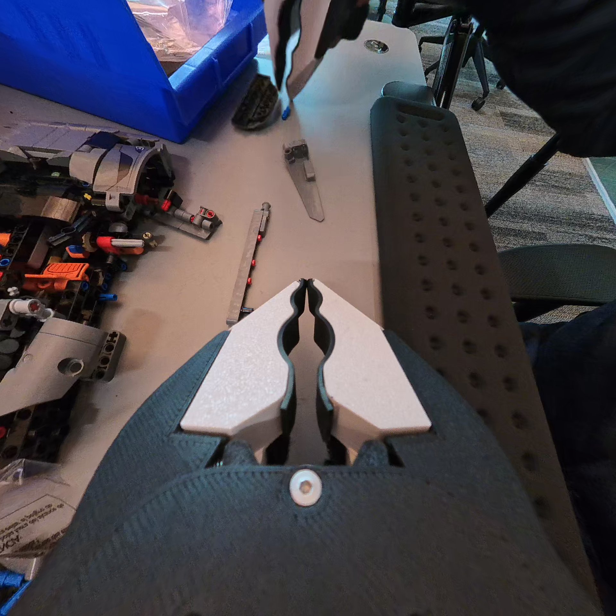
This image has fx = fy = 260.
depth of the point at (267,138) 263 mm
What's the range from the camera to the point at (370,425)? 64 mm
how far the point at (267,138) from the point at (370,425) 289 mm
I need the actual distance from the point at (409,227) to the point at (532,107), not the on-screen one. 201 mm
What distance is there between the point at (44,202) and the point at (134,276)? 62 mm
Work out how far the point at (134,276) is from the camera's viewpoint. 188 mm
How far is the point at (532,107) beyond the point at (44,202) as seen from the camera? 100 mm
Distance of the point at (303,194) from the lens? 237 mm
